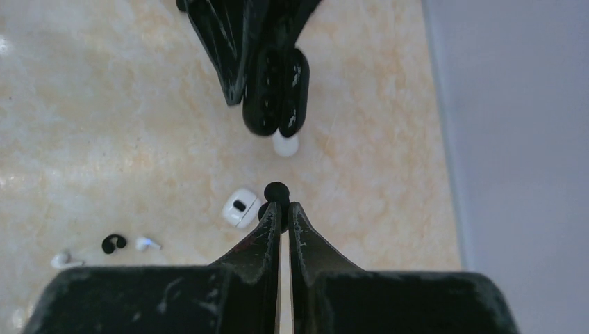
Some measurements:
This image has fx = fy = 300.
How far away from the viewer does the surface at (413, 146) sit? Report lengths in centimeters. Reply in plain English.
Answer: Its depth is about 55.5cm.
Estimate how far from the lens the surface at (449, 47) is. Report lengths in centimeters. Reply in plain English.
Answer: 56.7cm, roughly.
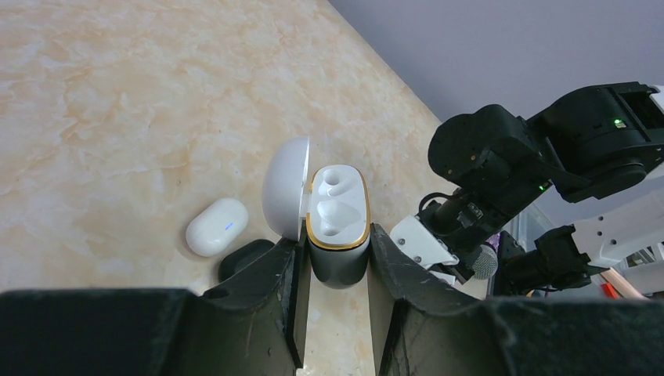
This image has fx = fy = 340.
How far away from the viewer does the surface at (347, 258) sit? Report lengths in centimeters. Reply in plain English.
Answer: Its depth is about 11.5cm.
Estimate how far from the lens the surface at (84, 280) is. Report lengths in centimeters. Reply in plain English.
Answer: 25.5cm, roughly.
